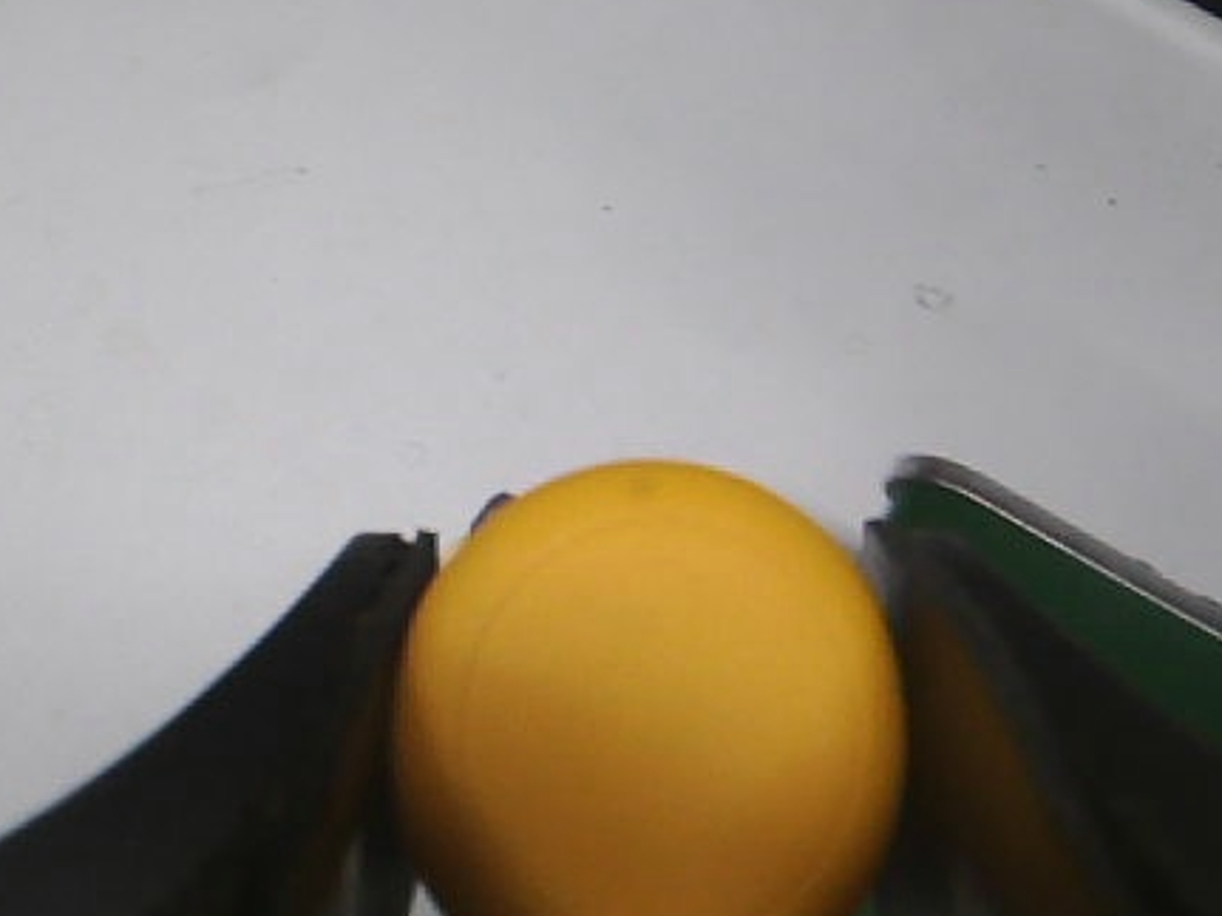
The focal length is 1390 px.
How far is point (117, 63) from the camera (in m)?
0.321
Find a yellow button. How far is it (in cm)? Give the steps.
Position in the image: (650, 721)
Edges: (395, 740), (903, 740)
Span in pixels = 903 - 395 = 508 px
Real span ~ 3.8 cm
Distance from the camera = focal length * real span / span in pixels = 1390 * 3.8 / 508 = 10.4 cm
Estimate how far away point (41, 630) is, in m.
0.274
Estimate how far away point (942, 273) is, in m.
0.330
